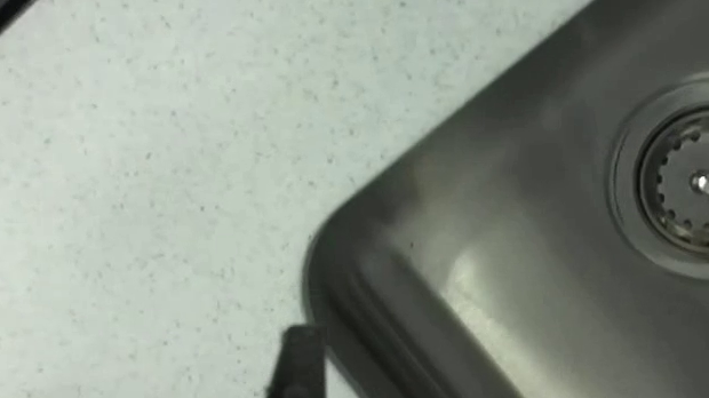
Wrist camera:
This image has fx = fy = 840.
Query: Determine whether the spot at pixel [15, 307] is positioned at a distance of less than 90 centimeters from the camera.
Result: yes
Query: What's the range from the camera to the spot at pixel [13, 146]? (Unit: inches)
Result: 14.7 inches
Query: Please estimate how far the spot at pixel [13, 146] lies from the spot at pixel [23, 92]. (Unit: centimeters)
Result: 2.4 centimeters
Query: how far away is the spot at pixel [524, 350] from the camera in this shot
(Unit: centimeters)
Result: 33.3 centimeters
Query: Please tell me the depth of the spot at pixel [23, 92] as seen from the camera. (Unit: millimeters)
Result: 372 millimeters
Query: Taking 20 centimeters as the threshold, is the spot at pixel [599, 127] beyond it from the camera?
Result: yes
